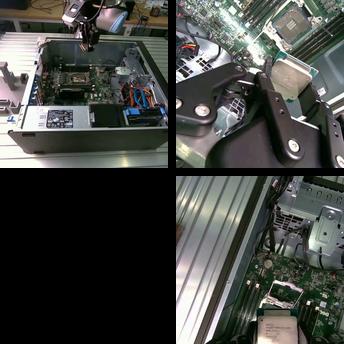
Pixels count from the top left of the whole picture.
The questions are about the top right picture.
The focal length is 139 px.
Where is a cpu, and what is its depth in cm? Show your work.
Location: (291, 79)
Edges: (271, 68), (305, 87)
Span in pixels = sqrt((305 - 271)**2 + (87 - 68)**2) = 39 px
Actual span ~ 4.3 cm
Depth = focal length * actual span / span in pixels = 139 * 4.3 / 39 = 15.3 cm
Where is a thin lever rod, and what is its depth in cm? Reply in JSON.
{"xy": [326, 30], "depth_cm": 27.2}
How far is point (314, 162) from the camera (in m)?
0.069
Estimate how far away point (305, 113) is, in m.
0.133
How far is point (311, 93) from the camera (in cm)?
14.1
